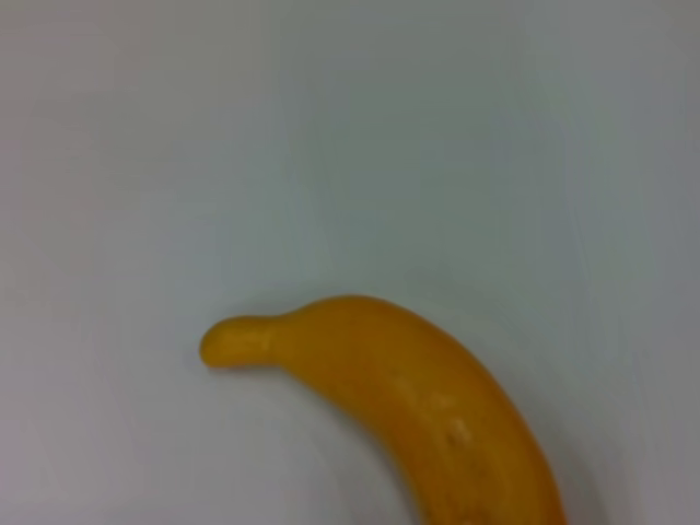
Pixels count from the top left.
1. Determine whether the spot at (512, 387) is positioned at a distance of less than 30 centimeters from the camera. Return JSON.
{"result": true}
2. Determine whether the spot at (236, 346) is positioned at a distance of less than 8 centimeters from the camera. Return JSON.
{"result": false}
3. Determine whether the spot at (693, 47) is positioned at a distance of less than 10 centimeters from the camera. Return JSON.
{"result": false}
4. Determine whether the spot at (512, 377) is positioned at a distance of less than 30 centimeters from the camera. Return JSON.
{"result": true}
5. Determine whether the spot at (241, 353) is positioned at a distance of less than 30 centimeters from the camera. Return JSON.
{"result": true}
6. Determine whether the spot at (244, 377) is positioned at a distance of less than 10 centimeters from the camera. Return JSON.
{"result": false}
